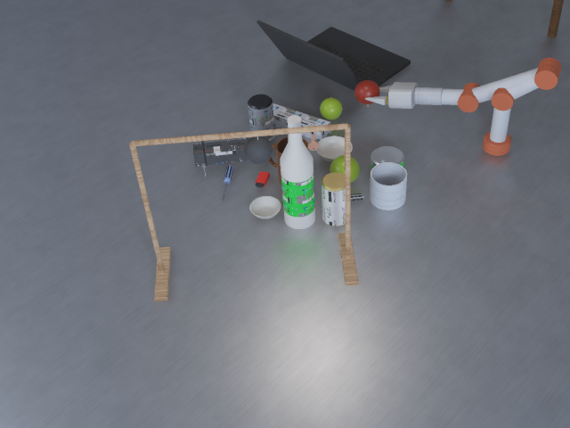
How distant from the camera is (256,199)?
200.5cm

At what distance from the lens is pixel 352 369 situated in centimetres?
164.8

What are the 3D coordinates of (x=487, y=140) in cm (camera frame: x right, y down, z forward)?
(52.7, -19.1, 210.1)

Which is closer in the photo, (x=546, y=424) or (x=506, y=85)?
(x=546, y=424)

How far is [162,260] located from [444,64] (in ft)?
3.642

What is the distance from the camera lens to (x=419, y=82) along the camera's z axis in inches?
93.20

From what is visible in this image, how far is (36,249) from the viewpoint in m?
1.953

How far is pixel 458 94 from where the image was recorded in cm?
207.5

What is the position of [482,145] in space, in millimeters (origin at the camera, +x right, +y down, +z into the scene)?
(523, -181, 2141)

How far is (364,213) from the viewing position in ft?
6.492

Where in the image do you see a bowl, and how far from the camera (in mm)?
[265,207], 2009 mm

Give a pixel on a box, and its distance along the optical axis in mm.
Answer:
(221,152), 2122 mm

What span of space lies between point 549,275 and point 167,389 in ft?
2.857

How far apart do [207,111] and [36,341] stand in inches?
34.13

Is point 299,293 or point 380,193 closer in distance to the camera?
point 299,293

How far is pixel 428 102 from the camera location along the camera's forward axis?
6.921 ft

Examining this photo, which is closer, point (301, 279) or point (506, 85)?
point (301, 279)

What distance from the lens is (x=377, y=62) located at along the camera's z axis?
2.433 meters
